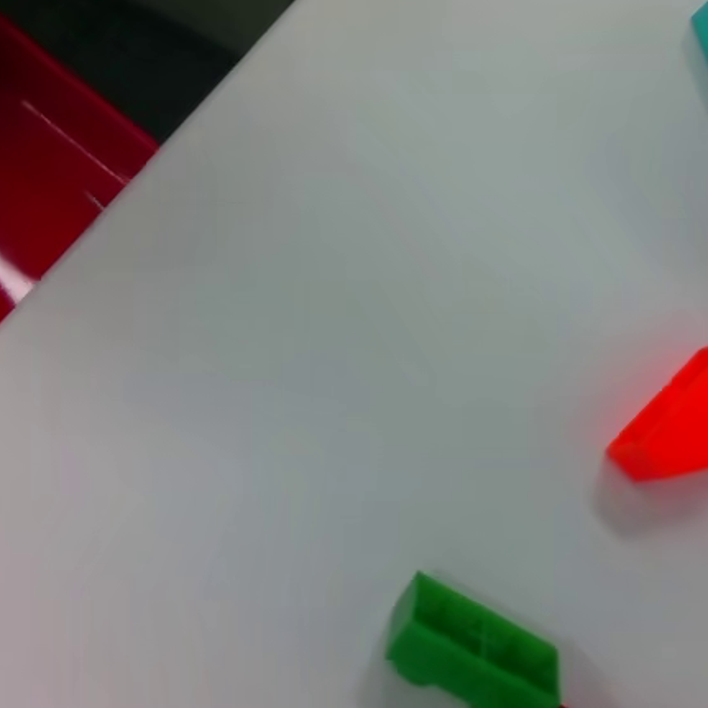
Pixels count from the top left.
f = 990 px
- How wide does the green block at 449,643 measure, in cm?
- In reality, the green block at 449,643 is 1.6 centimetres wide.
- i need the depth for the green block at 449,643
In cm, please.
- From the lens, the green block at 449,643 is about 17.3 centimetres away.
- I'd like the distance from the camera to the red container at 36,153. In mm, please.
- From the lens, the red container at 36,153 is about 666 millimetres away.
